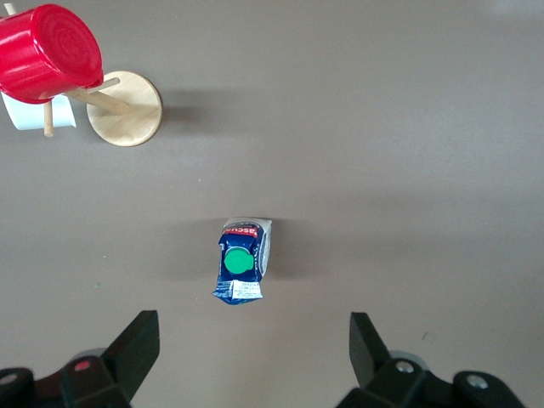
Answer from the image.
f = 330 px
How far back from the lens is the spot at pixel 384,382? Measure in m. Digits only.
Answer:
0.097
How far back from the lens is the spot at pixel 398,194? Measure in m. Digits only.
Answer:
0.590
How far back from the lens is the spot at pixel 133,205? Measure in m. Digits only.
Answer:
0.588
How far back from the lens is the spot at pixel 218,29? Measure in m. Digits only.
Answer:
0.549
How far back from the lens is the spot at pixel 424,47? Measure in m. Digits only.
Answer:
0.557
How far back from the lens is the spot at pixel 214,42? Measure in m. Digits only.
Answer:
0.552
